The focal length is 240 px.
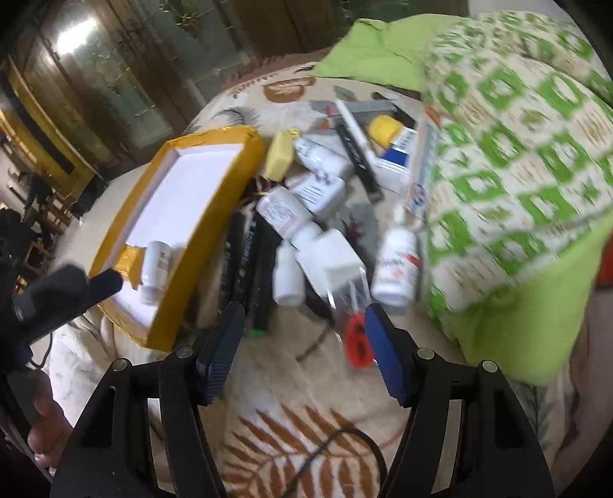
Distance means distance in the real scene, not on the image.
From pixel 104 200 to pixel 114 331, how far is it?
228.4 cm

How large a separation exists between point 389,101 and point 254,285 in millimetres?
301

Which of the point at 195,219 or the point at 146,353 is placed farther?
the point at 195,219

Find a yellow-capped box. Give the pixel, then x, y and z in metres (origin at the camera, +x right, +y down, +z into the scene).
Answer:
(387, 140), at (0.096, -0.127, 0.240)

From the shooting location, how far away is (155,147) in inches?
56.84

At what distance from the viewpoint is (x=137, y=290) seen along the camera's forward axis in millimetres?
259

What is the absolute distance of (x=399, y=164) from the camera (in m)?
0.206

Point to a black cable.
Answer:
[379,454]

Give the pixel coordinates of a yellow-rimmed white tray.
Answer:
[199,215]

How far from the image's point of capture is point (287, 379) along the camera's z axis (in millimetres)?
180

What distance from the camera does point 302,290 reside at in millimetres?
201

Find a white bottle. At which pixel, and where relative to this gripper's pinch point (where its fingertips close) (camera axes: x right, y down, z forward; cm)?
(155, 268), offset (-17.7, -1.5, 11.1)

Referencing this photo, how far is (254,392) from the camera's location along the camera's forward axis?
18.1cm

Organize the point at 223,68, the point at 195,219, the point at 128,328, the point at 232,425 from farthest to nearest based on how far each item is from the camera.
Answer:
1. the point at 223,68
2. the point at 195,219
3. the point at 128,328
4. the point at 232,425

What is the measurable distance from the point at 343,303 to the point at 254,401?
12.0 centimetres

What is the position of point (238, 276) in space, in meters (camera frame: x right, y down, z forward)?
(-0.065, 0.026, 0.226)

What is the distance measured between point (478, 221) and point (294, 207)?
0.154 metres

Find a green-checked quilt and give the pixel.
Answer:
(510, 153)

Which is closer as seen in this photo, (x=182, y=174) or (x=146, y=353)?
(x=146, y=353)

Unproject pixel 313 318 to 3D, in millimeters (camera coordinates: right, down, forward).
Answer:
(8, 59, 199)

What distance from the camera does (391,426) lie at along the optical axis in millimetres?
137

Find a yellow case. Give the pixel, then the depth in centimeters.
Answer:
(282, 155), 25.0 centimeters

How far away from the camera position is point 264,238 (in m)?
0.234
